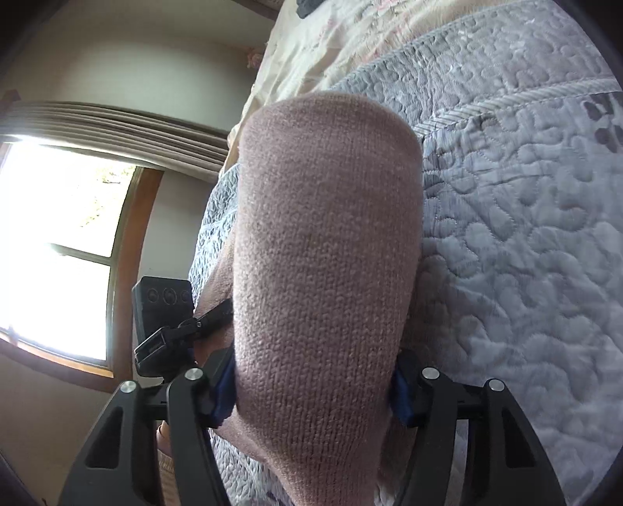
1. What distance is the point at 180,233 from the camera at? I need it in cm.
Roughly 123 cm.
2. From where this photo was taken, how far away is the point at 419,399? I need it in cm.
Maybe 7 cm.
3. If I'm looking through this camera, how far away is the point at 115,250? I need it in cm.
Its depth is about 107 cm.
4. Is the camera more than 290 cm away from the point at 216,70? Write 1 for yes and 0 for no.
0
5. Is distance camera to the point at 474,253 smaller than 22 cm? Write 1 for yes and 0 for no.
1
